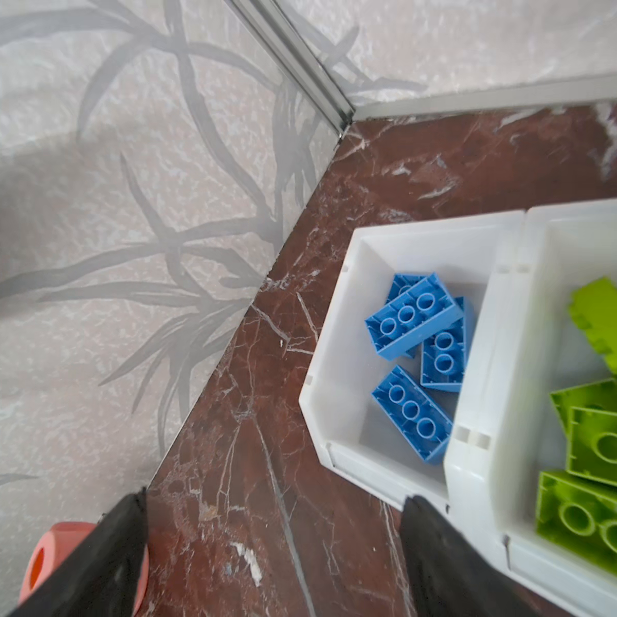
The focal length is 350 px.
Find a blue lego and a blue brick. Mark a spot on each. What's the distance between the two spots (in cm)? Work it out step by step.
Blue lego: pixel (423, 422), depth ~ 25.0 cm
Blue brick: pixel (448, 345), depth ~ 26.2 cm
Gap in the image plane ~ 5.6 cm
Depth gap = 26.2 - 25.0 = 1.2 cm
Total distance = sqrt(gap in the image plane**2 + depth gap**2) = sqrt(5.6**2 + 1.2**2) = 5.7 cm
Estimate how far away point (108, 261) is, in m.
0.47
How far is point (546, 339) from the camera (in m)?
0.20
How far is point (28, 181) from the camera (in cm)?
39.6
